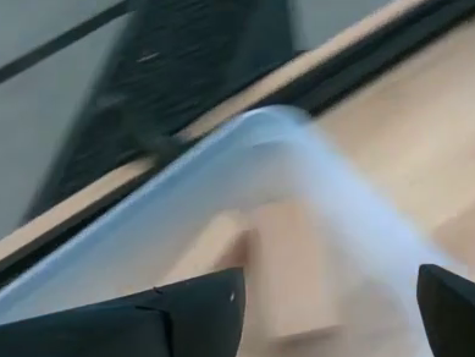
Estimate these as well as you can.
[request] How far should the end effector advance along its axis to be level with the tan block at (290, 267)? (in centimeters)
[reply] ~6.1 cm
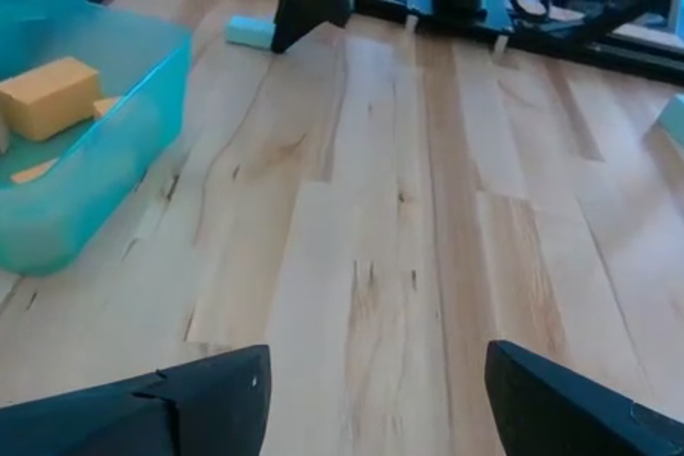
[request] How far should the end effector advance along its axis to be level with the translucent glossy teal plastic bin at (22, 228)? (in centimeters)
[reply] ~12.4 cm
